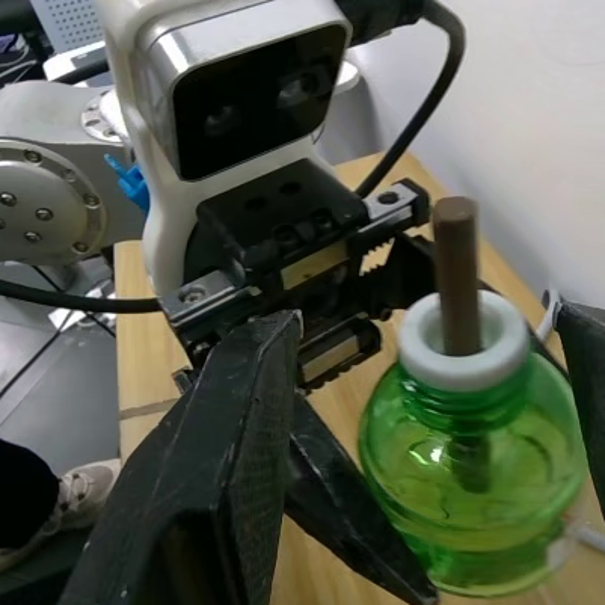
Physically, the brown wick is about 27 mm in length.
